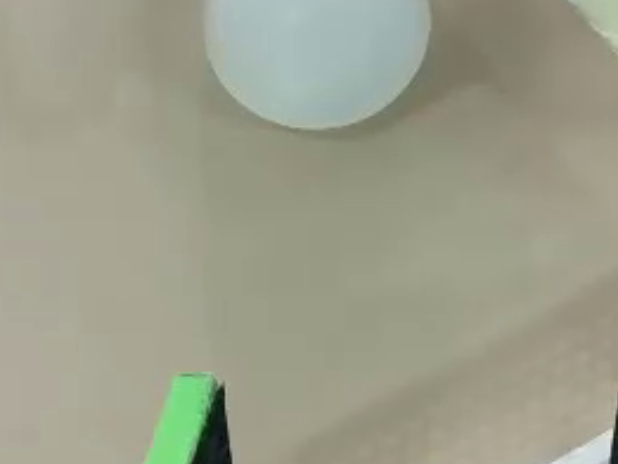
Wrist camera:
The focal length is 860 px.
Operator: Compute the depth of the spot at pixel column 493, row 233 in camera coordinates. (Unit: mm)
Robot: Close to 378 mm.
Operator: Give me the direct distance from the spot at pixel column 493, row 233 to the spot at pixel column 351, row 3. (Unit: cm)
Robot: It comes to 12.7 cm.
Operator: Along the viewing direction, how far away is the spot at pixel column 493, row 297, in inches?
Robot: It's about 14.7 in away.
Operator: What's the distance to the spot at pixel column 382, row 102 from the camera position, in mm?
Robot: 381 mm, roughly.
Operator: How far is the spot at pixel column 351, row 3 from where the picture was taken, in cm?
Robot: Estimated at 31.4 cm.
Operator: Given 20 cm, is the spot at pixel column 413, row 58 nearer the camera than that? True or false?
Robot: false
